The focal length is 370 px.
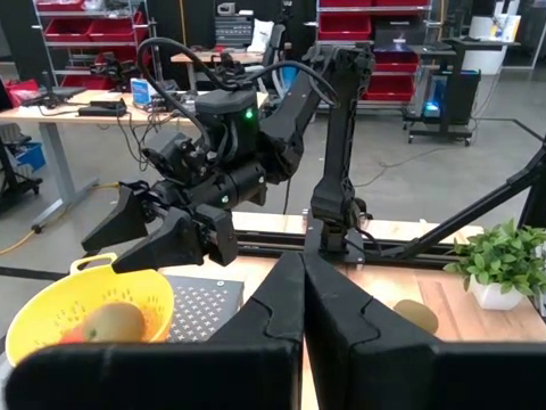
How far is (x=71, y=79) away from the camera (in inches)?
177.54

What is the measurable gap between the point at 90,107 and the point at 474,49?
3.349 m

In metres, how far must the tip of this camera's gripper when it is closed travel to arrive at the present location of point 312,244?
0.691

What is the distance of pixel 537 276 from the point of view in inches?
22.43

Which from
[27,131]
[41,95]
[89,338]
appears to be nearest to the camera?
[89,338]

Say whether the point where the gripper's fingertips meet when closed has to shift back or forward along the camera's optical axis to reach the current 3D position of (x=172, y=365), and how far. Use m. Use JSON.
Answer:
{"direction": "back", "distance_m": 0.074}

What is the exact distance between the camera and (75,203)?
277.2 cm

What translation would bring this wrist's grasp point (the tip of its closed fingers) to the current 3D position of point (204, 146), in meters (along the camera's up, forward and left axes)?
(0.080, 0.266, 0.079)

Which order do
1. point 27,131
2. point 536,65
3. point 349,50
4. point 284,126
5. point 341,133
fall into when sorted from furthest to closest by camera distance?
point 536,65, point 27,131, point 341,133, point 349,50, point 284,126

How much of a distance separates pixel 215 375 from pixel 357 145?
3919 mm

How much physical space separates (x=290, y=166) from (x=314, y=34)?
14.081 feet

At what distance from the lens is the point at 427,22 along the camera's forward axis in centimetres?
385.1

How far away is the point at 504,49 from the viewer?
3.564 metres

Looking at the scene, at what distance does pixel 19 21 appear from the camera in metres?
4.389

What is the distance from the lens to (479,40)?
3.504 meters

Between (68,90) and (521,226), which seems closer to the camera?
(521,226)

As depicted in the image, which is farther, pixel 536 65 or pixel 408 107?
pixel 536 65

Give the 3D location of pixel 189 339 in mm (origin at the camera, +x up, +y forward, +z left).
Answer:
(-152, 410, 94)

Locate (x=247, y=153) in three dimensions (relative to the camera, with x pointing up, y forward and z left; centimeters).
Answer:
(5.7, 41.0, 2.9)

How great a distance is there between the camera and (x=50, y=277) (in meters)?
2.021

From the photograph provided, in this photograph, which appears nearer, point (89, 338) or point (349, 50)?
point (89, 338)

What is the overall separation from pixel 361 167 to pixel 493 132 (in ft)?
6.271

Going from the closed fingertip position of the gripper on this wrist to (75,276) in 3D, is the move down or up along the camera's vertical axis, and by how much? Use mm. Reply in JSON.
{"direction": "down", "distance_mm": 59}

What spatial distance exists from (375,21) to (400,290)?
4.130 meters

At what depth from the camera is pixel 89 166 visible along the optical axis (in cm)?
331.5

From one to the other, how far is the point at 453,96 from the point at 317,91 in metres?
3.675

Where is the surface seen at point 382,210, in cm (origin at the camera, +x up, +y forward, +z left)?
(-3.8, 266.1, -78.8)
